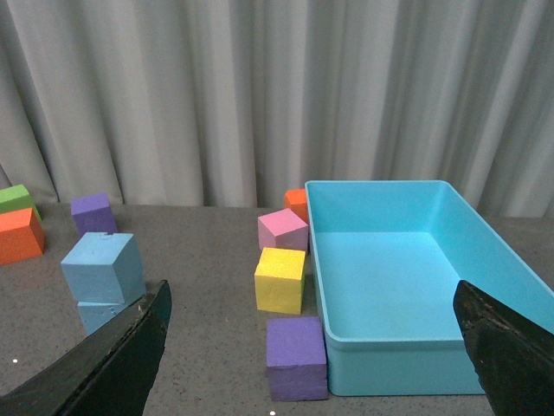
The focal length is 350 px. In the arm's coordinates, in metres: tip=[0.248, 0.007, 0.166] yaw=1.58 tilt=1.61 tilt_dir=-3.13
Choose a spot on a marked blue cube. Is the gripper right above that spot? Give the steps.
Marked blue cube: pixel (102, 266)
Where the gripper would land: below the picture
Gap right in the picture ≈ -0.204 m
Gap up in the picture ≈ 0.223 m
Picture right, in the arm's axes = (cos(yaw), sin(yaw)) = (cos(1.58), sin(1.58)) = (-0.009, 1.000)
Picture up, in the arm's axes = (-sin(yaw), cos(yaw)) = (-1.000, -0.009)
Move = gap right × picture right + gap up × picture up = -0.204 × (-0.009, 1.000) + 0.223 × (-1.000, -0.009) = (-0.221, -0.206) m
Goal = tip + move = (0.248, 0.007) + (-0.221, -0.206) = (0.027, -0.199) m
Distance to move = √((-0.221)² + (-0.206)²) = 0.302 m
Lined up (within 0.02 m)? 0.302 ≥ 0.02, so no
